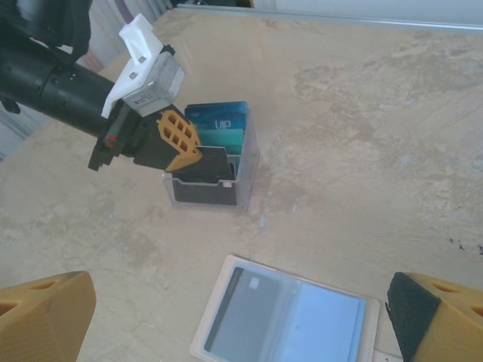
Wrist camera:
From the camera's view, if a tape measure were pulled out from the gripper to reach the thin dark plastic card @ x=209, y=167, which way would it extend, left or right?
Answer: Left.
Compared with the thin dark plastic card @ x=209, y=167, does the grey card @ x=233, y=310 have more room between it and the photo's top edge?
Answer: Yes.
